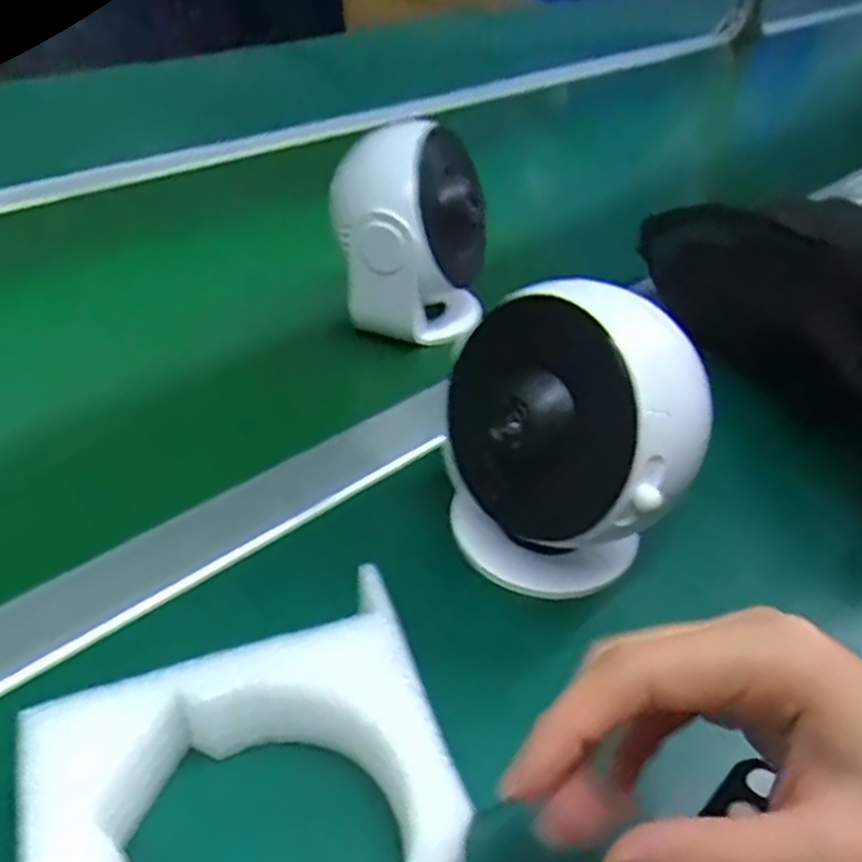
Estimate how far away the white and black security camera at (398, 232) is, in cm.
47.4
